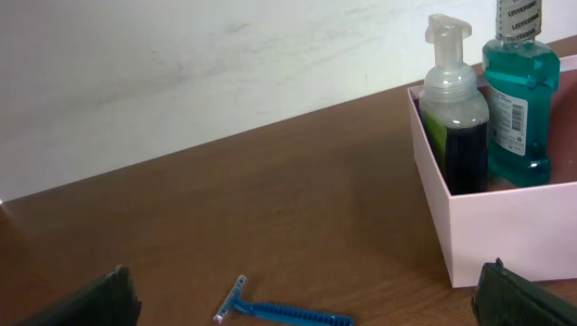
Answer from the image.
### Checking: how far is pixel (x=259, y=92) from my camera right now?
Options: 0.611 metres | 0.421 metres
0.611 metres

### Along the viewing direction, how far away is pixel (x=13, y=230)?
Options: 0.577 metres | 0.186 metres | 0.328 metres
0.577 metres

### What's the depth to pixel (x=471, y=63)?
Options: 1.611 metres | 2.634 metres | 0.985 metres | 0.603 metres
0.603 metres

